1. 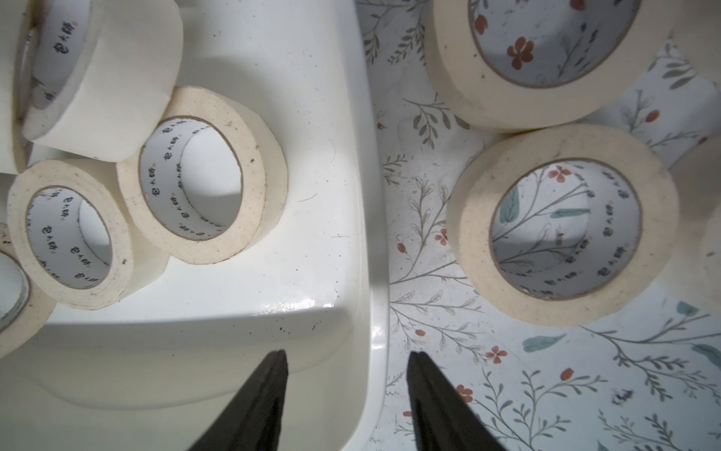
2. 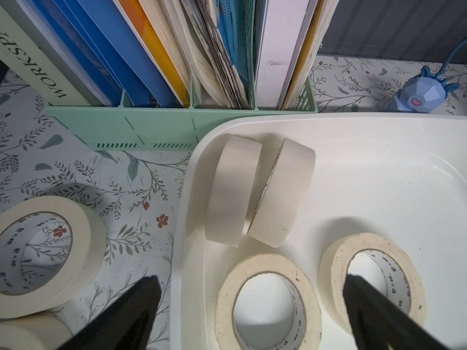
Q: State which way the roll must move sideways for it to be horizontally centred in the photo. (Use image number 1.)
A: left
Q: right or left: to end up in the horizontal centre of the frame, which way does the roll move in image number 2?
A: right
